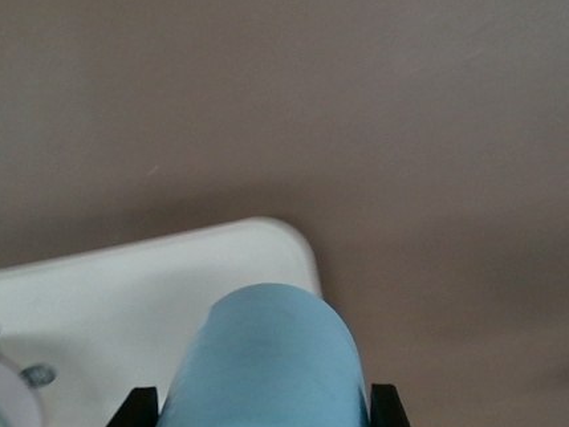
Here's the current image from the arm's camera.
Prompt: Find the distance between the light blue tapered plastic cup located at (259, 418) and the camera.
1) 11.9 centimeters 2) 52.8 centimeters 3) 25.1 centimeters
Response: 1)

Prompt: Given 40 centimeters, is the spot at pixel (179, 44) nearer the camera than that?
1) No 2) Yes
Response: 2)

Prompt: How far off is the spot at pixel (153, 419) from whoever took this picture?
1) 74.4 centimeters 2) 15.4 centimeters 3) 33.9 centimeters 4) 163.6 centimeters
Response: 2)

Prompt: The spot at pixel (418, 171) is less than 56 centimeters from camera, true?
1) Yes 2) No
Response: 1)

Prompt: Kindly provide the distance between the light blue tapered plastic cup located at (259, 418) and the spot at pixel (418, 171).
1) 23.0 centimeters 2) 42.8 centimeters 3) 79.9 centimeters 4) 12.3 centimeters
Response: 1)

